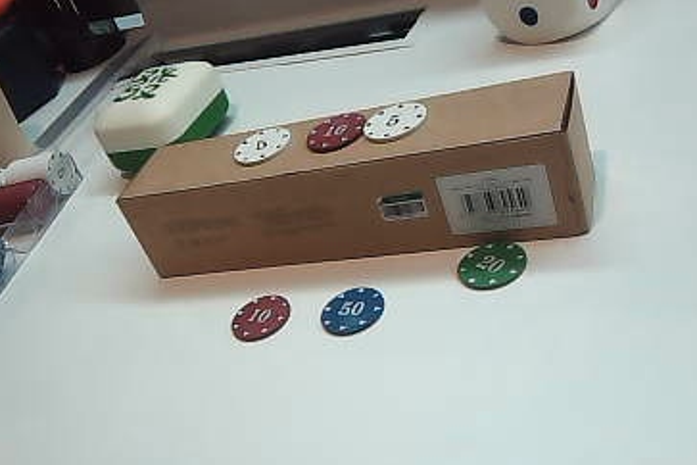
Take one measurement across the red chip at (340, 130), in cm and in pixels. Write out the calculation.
Physical span ≈ 3.6 cm
Edge pixels: (307, 142), (363, 123)
Span in the image = √((363 − 307)² + (142 − 123)²) = 59 px
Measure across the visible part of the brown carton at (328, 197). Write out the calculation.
Physical span ≈ 29.2 cm
Edge pixels: (135, 233), (588, 150)
Span in the image = √((588 − 135)² + (233 − 150)²) = 461 px
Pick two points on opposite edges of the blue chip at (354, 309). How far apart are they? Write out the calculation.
Physical span ≈ 3.9 cm
Edge pixels: (322, 326), (383, 296)
Span in the image = √((383 − 322)² + (326 − 296)²) = 68 px
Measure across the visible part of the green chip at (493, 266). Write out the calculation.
Physical span ≈ 3.6 cm
Edge pixels: (459, 266), (525, 266)
Span in the image = 525 − 459 = 66 px
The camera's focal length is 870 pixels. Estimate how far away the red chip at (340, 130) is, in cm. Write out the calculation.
Distance = focal length × physical span / span in the image = 870 × 3.6 / 59 = 53.1 cm
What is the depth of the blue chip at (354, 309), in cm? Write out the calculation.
Distance = focal length × physical span / span in the image = 870 × 3.9 / 68 = 49.9 cm
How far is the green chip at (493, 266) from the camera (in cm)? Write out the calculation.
Distance = focal length × physical span / span in the image = 870 × 3.6 / 66 = 47.5 cm
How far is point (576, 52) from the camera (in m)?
0.633
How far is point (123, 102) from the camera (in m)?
0.719
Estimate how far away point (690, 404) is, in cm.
37.1
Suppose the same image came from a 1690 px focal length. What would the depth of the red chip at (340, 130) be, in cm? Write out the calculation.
Distance = focal length × physical span / span in the image = 1690 × 3.6 / 59 = 103.1 cm
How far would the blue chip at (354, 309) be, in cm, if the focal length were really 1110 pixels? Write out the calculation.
Distance = focal length × physical span / span in the image = 1110 × 3.9 / 68 = 63.7 cm
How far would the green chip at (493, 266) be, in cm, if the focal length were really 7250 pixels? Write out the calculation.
Distance = focal length × physical span / span in the image = 7250 × 3.6 / 66 = 395.5 cm
